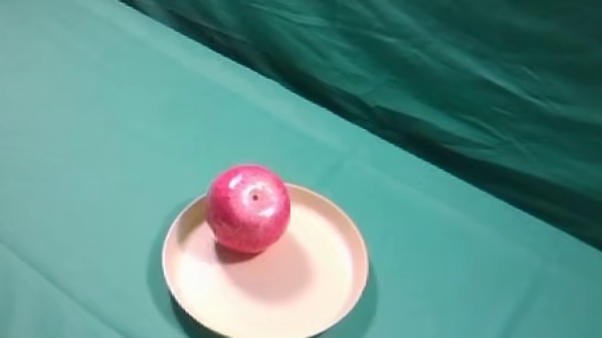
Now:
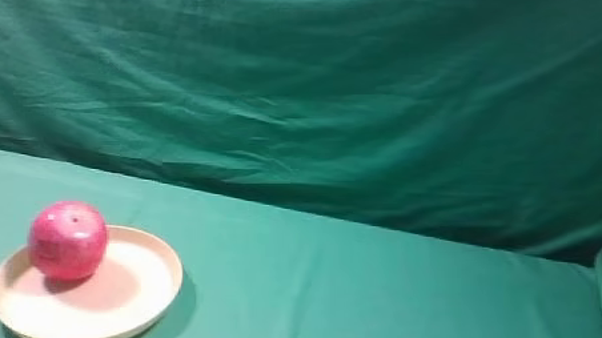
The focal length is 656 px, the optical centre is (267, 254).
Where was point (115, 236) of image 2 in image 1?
[300, 201]
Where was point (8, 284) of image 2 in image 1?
[181, 239]
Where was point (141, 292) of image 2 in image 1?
[316, 289]
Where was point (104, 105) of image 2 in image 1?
[325, 24]
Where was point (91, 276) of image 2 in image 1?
[266, 251]
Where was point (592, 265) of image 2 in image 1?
out of view
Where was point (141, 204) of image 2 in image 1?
[341, 158]
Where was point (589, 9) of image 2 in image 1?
out of view
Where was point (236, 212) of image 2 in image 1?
[447, 195]
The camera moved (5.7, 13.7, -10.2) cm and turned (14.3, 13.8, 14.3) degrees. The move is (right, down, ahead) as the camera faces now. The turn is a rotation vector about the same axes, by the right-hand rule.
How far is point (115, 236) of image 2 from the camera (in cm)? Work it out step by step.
In image 1: (300, 201)
Lens distortion: small
Without the rotation = (300, 201) rotated by (-14.3, -13.8, -14.3) degrees = (147, 379)
Parallax in y = 379 - 236 = 143 px
Pixels from centre = 379 - 254 = 125 px
Depth = (focal length * move down - pixels from centre * move ahead) / parallax = (656 * 13.7 - 125 * (-10.2)) / 143 = (8987.2 - (-1275)) / 143 = 10262.2 / 143 = 71.8 cm
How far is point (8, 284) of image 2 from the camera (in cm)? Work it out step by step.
In image 1: (181, 239)
Lens distortion: small
Without the rotation = (181, 239) rotated by (-14.3, -13.8, -14.3) degrees = (28, 454)
Parallax in y = 454 - 284 = 170 px
Pixels from centre = 454 - 254 = 200 px
Depth = (focal length * move down - pixels from centre * move ahead) / parallax = (656 * 13.7 - 200 * (-10.2)) / 170 = (8987.2 - (-2040)) / 170 = 11027.2 / 170 = 64.9 cm
